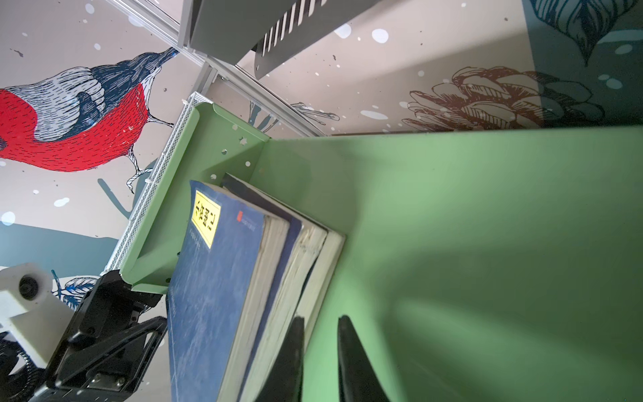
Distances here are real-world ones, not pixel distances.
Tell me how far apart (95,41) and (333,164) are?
0.608 meters

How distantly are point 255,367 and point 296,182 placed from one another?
0.401 feet

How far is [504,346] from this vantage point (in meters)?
0.070

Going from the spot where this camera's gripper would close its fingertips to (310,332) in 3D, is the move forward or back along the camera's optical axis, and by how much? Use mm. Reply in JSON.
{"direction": "forward", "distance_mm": 29}

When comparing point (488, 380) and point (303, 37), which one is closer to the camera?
point (488, 380)

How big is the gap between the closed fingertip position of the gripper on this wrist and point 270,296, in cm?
2.5

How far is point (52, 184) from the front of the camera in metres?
0.458

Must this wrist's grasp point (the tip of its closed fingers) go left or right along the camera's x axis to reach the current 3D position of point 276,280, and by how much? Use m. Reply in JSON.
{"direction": "left", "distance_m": 0.019}

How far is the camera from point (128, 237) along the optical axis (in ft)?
1.724

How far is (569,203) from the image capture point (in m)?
0.069

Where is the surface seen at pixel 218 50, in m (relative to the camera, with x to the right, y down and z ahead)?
(-0.081, -0.110, 0.180)

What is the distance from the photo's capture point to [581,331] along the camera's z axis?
60 millimetres

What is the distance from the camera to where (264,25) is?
13.4 centimetres

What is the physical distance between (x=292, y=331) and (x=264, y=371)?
0.045m

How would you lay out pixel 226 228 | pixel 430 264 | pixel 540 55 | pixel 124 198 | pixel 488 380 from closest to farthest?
pixel 488 380
pixel 430 264
pixel 226 228
pixel 540 55
pixel 124 198

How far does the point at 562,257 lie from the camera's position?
2.63 inches

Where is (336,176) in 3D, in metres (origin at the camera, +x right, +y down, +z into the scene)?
(0.011, -0.013, 0.154)

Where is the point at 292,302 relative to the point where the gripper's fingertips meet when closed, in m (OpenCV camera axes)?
(-0.012, -0.003, 0.016)

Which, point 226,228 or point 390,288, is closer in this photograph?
point 390,288

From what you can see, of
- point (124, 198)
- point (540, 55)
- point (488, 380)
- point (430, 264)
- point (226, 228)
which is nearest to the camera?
point (488, 380)

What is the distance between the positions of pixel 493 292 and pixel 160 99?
669mm

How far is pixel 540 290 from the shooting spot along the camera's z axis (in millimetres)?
68

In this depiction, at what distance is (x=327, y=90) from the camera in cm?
50.9

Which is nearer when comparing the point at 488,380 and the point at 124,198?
the point at 488,380

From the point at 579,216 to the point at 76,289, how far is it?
0.786 metres

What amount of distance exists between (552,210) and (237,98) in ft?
2.192

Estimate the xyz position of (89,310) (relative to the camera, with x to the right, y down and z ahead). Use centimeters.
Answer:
(-24.1, 11.1, 23.6)
